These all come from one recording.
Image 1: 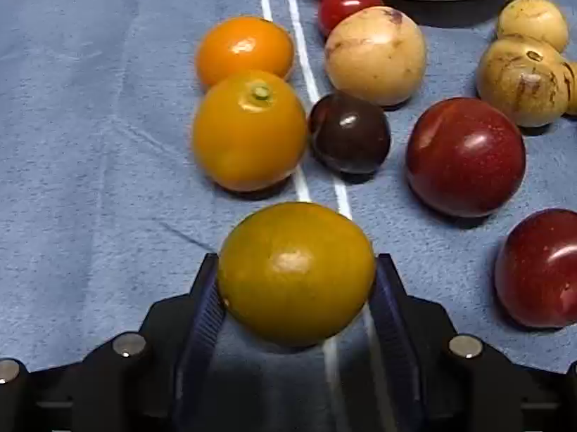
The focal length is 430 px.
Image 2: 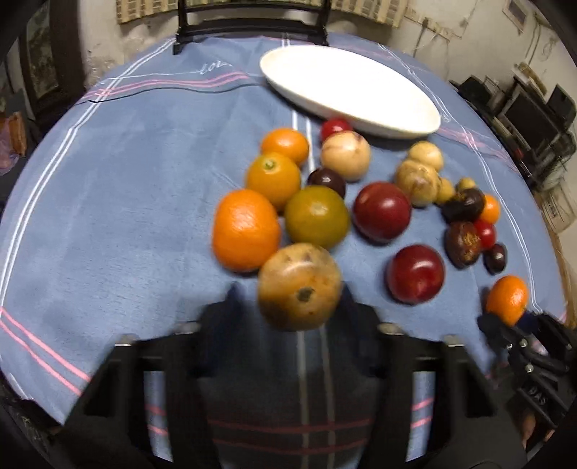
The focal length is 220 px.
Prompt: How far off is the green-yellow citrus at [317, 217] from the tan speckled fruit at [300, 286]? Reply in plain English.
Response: The distance separating the tan speckled fruit at [300, 286] and the green-yellow citrus at [317, 217] is roughly 37 millimetres.

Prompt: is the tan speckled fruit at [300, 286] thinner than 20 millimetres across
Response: no

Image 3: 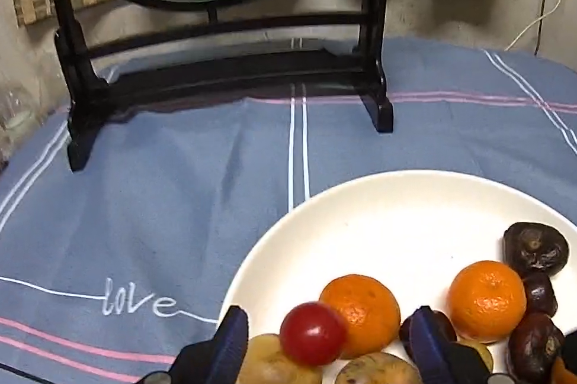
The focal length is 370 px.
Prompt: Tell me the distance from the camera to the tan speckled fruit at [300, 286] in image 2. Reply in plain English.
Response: By my estimate, the tan speckled fruit at [300, 286] in image 2 is 99 millimetres from the camera.

